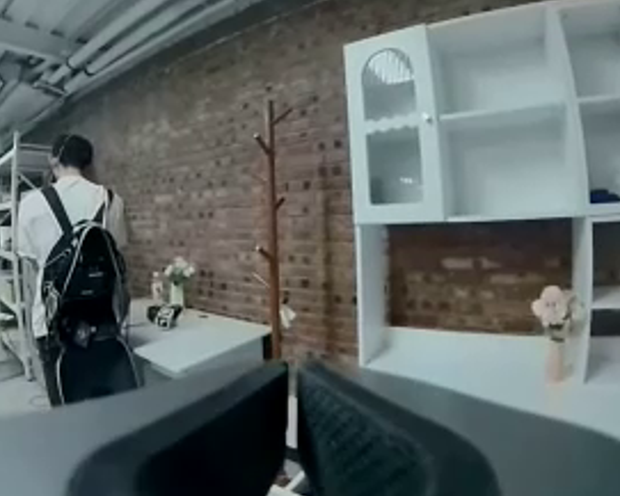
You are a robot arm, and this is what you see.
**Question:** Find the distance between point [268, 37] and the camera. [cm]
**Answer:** 162.4 centimeters

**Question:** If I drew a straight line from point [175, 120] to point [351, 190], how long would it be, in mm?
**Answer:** 1327 millimeters

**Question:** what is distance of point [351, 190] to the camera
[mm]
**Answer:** 1498 millimeters

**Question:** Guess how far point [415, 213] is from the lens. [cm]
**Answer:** 105.2 centimeters

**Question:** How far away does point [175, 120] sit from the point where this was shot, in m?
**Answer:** 2.037 meters

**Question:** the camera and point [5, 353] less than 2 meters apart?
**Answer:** no

